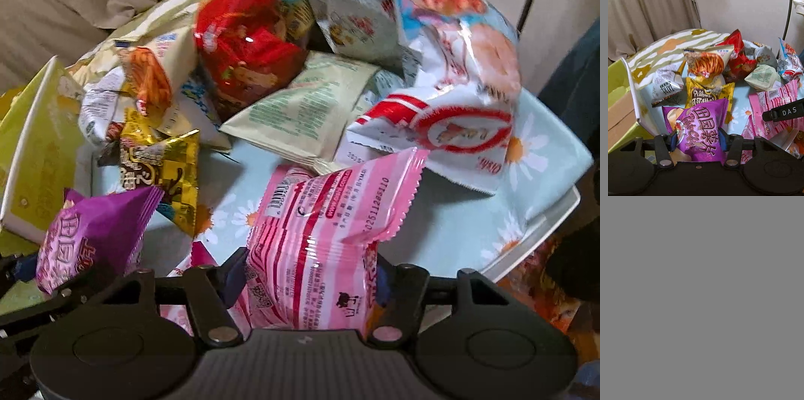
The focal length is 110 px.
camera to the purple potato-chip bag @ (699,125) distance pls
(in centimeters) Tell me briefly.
Roughly 13.3 centimeters from the viewpoint.
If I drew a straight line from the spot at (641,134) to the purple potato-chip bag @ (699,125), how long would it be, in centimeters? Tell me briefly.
roughly 7.4 centimeters
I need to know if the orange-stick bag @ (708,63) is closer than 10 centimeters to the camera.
No.
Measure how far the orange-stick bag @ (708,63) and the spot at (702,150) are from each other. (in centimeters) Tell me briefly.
Looks like 16.4 centimeters.
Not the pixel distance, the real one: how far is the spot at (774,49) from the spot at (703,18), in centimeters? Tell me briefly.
94.4 centimeters
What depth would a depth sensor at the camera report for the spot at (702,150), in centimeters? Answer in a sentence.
It's roughly 11.8 centimeters from the lens.
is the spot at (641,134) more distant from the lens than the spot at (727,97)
No.
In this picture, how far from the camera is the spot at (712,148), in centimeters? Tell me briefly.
Roughly 12.1 centimeters.
